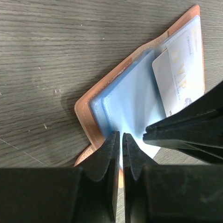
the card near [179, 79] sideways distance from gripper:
Right by 0.05 m.
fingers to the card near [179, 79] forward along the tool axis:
0.06 m.
